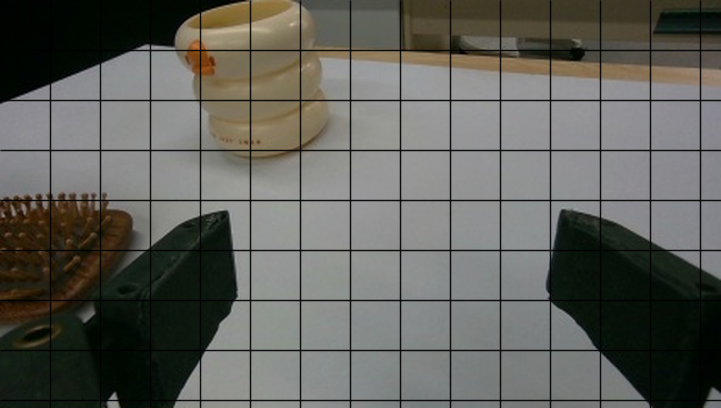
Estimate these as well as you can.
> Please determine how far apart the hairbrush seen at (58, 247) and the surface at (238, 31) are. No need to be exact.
0.17 m
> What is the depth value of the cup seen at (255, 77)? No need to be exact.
0.26 m
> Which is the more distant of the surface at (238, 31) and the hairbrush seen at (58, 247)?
the surface at (238, 31)
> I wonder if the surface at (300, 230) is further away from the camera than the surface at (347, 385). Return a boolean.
true
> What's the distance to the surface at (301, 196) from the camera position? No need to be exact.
0.26 m
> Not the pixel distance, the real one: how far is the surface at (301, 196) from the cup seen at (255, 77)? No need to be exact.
0.09 m
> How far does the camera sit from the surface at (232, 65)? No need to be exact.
0.25 m
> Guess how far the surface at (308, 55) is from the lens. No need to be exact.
0.28 m
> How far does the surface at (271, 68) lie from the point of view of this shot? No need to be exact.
0.26 m
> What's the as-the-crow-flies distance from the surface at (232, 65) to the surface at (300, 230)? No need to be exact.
0.12 m
